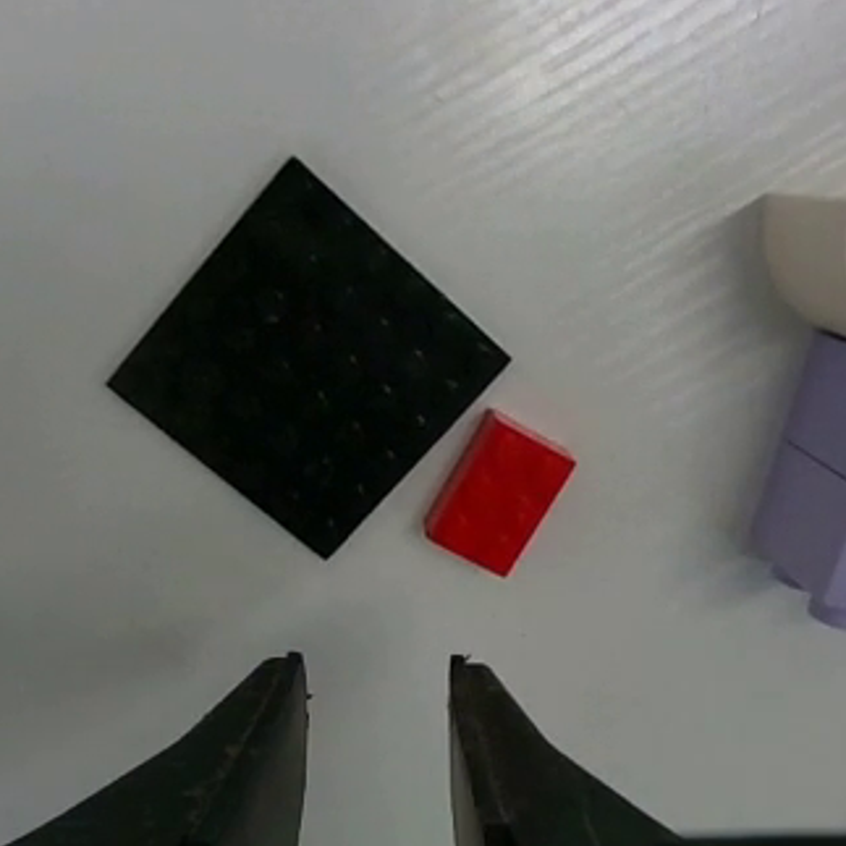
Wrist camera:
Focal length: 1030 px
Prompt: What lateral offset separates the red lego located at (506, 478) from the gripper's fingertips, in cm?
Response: right 2.2 cm

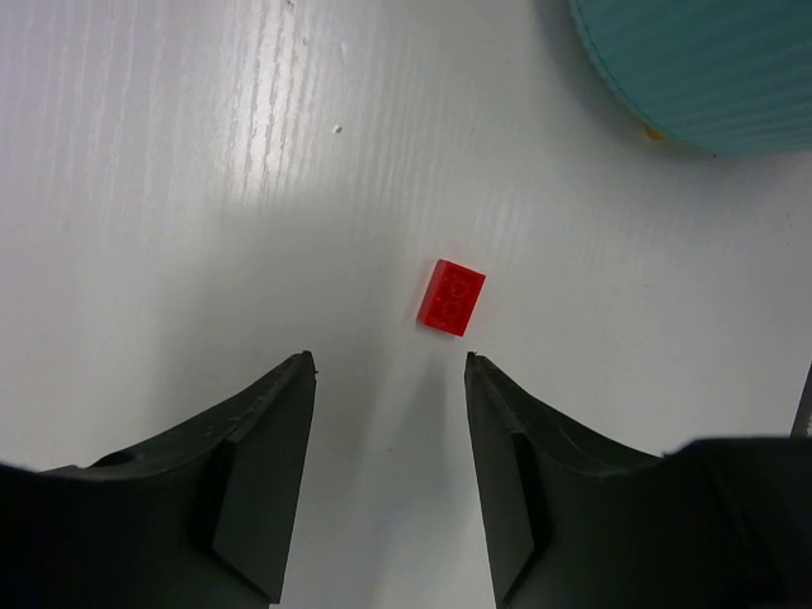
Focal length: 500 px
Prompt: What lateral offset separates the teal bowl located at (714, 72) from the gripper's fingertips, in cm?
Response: right 8.8 cm

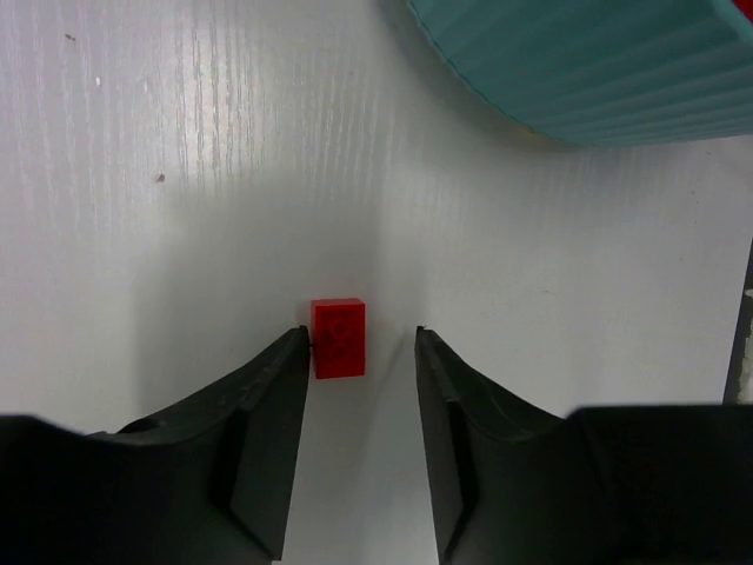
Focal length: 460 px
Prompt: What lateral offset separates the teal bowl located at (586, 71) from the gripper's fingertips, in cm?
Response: right 4.9 cm

